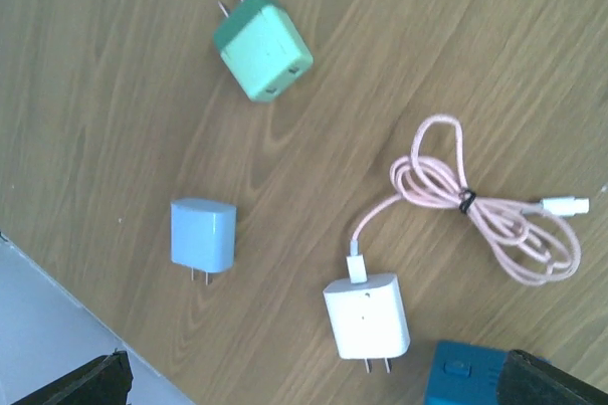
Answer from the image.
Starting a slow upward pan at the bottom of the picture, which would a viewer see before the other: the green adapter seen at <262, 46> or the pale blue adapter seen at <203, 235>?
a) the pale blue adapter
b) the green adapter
a)
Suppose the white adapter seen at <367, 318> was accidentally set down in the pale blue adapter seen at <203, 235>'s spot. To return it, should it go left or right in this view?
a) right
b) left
a)
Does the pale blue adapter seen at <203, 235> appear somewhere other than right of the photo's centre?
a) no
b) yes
b)
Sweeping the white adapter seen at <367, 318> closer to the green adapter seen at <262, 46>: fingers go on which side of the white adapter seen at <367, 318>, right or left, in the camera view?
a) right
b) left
a)
